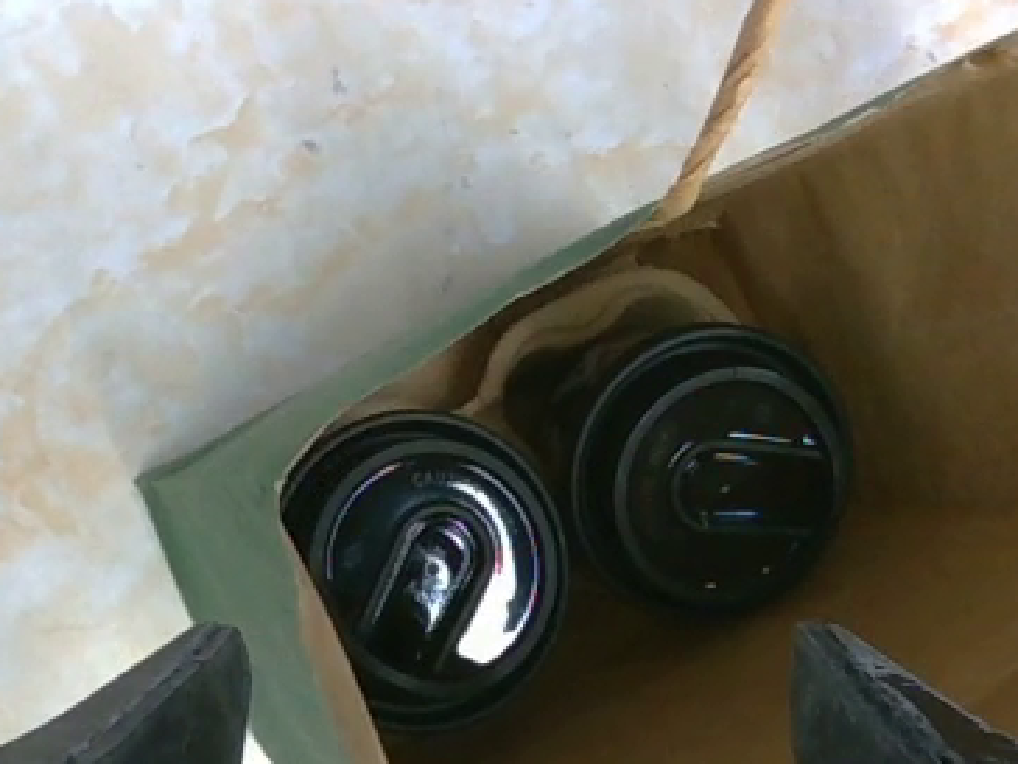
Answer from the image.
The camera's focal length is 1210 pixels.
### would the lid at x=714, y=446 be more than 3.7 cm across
yes

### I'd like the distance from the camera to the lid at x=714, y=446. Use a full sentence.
The depth of the lid at x=714, y=446 is 34.6 cm.

